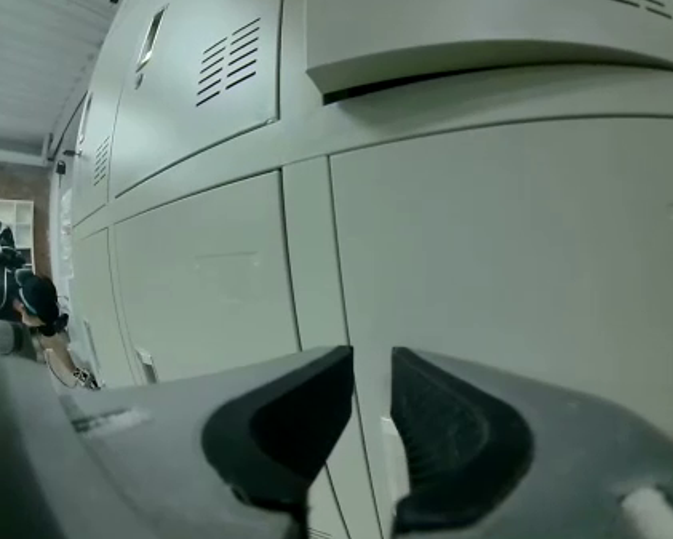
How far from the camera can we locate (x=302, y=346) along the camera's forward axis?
0.15 meters

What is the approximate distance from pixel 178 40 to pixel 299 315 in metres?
0.31

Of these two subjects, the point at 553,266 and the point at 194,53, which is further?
the point at 194,53

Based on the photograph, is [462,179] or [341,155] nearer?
[462,179]

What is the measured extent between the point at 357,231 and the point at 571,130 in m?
0.12

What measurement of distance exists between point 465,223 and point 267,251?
0.11 meters

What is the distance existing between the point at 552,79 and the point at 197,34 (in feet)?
0.99

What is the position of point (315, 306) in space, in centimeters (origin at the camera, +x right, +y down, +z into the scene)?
(-1.2, 2.1, 13.9)

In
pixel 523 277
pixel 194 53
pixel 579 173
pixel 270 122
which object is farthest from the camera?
pixel 194 53

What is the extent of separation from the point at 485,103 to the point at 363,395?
6.72 inches

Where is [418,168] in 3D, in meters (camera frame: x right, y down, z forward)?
(0.039, -0.048, 0.103)

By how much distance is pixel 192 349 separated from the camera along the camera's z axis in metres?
0.20

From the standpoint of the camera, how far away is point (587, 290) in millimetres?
88

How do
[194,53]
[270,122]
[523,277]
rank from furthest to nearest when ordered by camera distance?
1. [194,53]
2. [270,122]
3. [523,277]

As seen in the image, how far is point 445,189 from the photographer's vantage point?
0.10m

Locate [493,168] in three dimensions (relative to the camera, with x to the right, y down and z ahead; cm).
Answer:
(7.1, -4.4, 8.9)

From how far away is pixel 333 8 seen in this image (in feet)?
0.27

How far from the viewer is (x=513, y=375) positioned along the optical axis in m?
0.11

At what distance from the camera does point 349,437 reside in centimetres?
14.8

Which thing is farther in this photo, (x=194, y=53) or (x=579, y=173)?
(x=194, y=53)

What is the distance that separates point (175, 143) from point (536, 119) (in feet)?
0.87

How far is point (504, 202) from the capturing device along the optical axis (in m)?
0.09

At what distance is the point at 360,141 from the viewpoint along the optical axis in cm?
11.3
